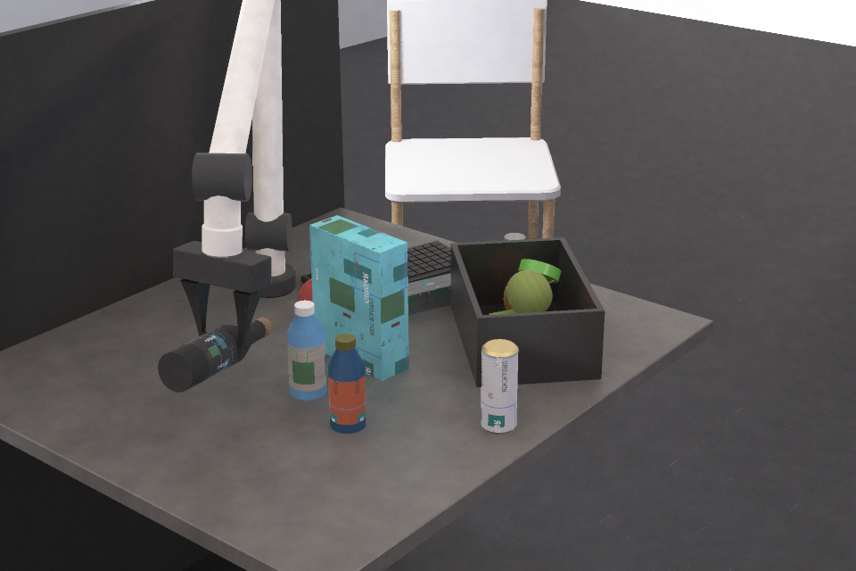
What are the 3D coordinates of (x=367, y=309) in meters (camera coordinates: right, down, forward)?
(-0.094, 0.037, 2.192)

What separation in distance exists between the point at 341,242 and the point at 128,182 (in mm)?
479

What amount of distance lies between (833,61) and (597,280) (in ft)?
8.86

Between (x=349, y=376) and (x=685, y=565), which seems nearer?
(x=349, y=376)

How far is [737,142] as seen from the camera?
17.170 ft

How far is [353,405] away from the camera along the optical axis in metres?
2.06

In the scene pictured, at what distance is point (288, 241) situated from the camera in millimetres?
2488

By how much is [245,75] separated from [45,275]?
518mm

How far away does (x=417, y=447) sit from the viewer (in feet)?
6.68

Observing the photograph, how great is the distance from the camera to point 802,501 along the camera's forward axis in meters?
3.03

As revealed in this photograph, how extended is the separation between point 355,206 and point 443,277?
219.1 cm

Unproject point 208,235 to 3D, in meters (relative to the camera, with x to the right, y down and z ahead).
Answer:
(-0.315, -0.072, 2.010)

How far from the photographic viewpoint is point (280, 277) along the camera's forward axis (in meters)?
2.50

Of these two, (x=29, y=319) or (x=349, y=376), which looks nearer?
(x=349, y=376)

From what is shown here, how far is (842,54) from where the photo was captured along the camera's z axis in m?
6.34

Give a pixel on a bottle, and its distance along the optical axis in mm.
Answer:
(208, 355), 2012 mm

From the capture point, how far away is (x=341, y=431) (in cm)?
207.3

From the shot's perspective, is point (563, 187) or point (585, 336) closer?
point (585, 336)
